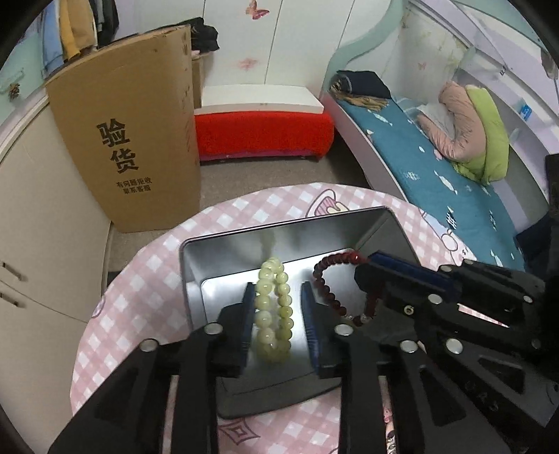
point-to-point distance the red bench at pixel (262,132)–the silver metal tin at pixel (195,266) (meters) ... 1.08
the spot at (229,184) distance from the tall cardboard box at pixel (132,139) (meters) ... 0.66
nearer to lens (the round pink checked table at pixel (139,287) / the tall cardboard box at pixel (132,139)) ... round pink checked table
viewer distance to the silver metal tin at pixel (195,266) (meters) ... 0.13
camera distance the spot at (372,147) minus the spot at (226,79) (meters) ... -0.16
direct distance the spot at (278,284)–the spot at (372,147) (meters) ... 0.97
